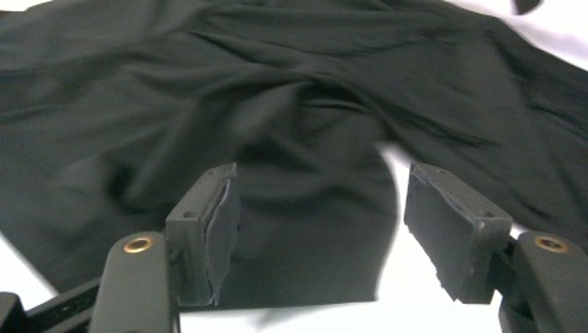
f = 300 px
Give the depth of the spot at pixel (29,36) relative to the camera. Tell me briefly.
About 24.1 centimeters.
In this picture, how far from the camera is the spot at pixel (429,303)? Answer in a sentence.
That's 14.2 centimeters.
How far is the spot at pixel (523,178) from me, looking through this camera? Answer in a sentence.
It's 19.4 centimeters away.
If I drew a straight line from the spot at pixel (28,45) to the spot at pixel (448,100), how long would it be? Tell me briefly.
About 33.4 centimeters, straight-line.
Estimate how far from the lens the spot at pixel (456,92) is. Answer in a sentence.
The camera is 24.1 centimeters from the spot at pixel (456,92).
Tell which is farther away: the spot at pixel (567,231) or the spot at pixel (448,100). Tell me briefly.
Probably the spot at pixel (448,100).
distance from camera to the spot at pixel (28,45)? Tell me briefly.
Looks like 23.7 centimeters.
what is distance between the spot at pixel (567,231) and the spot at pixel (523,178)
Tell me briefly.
Roughly 3.8 centimeters in a straight line.
